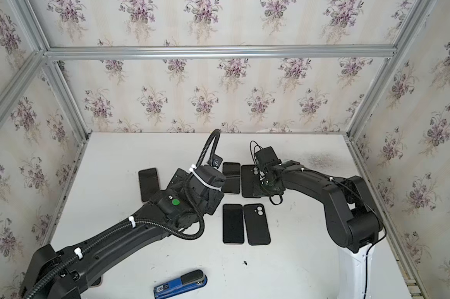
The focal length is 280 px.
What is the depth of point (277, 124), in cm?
126.6
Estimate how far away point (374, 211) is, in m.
0.574
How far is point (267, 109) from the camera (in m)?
1.218
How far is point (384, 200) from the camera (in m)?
1.086
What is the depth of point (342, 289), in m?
0.652
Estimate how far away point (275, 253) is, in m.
0.899
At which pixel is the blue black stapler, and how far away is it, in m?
(196, 278), 0.787 m
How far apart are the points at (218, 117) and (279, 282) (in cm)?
70.2
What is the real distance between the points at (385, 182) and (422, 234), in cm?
23.5
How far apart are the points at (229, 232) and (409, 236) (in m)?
0.613
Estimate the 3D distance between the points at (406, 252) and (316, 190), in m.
0.583
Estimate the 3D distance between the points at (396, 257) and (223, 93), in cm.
83.9
